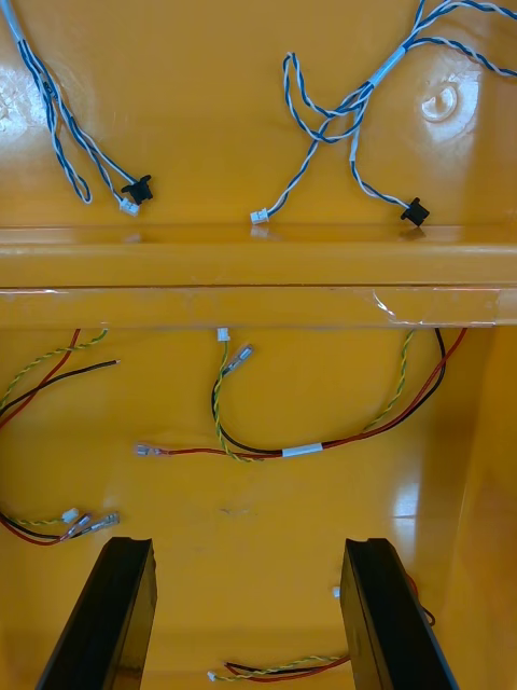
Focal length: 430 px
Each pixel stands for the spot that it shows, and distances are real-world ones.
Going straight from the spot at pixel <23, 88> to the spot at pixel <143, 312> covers 4.9 in.
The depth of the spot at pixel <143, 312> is 6.2 in.
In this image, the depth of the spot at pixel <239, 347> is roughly 9.0 in.
